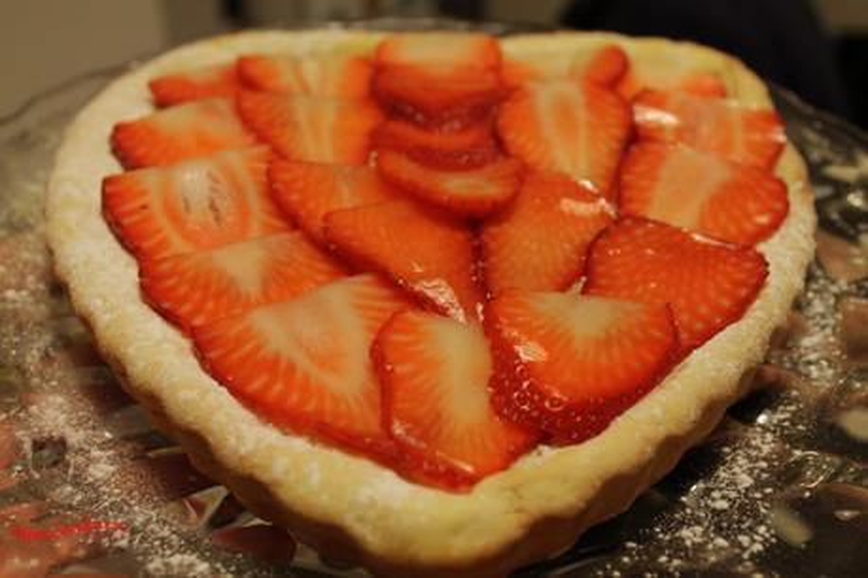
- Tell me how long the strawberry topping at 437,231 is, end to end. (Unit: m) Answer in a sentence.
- The real-world length of the strawberry topping at 437,231 comes to approximately 0.128 m.
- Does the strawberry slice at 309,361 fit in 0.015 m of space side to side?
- No
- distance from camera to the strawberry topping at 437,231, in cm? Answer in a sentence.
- From the viewpoint of this photo, the strawberry topping at 437,231 is 33.3 cm away.
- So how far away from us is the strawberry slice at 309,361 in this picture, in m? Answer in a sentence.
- From where the picture was taken, the strawberry slice at 309,361 is about 0.301 m away.
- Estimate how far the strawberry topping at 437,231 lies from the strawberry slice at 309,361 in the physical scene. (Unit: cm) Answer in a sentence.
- From the strawberry slice at 309,361 to the strawberry topping at 437,231 it is 4.6 cm.
